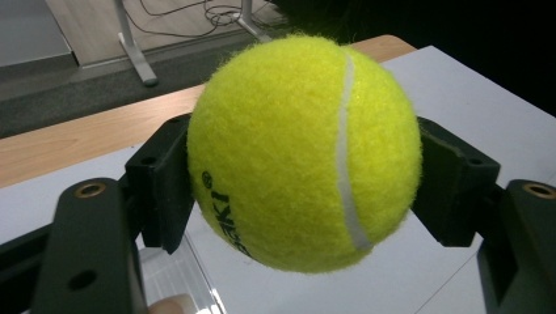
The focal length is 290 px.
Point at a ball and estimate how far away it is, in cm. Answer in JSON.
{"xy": [302, 151], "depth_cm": 5.0}
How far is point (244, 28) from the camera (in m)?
2.042
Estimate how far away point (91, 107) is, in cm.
134.4
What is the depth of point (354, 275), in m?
0.258
